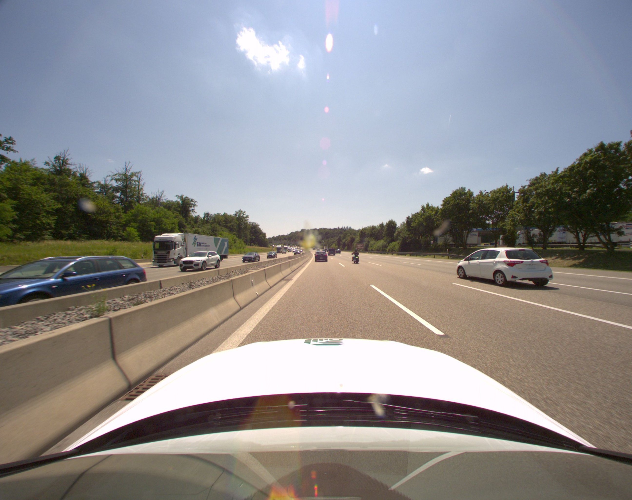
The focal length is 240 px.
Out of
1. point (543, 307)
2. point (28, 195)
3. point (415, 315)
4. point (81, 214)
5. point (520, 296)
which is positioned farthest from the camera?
point (81, 214)

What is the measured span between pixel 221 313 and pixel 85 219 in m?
61.9

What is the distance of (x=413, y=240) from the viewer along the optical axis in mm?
61308

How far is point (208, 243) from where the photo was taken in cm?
3510

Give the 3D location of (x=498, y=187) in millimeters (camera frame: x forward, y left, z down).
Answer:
(37247, -27955, -9541)

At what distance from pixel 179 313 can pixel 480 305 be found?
685 cm

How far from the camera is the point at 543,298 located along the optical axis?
667cm

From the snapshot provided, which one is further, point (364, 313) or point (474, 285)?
point (474, 285)

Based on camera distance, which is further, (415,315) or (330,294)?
(330,294)

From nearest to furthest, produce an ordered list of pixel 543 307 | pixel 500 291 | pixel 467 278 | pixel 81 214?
pixel 543 307 → pixel 500 291 → pixel 467 278 → pixel 81 214

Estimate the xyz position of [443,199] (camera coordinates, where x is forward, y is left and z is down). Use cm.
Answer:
(4217, -2187, -855)

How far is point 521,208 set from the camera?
29.0 m

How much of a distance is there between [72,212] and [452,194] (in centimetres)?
6756

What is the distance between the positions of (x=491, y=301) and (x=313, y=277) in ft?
27.3

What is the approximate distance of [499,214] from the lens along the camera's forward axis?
35.7 metres

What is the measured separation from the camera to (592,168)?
19111 millimetres

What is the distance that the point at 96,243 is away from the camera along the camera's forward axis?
3817 cm

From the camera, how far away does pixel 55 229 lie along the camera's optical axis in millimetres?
39823

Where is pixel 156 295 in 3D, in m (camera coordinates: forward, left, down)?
(5.06, 3.51, 0.98)

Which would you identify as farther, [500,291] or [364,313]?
[500,291]

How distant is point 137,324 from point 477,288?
987cm

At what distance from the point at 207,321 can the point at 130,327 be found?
1.64 m

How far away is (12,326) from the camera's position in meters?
3.19
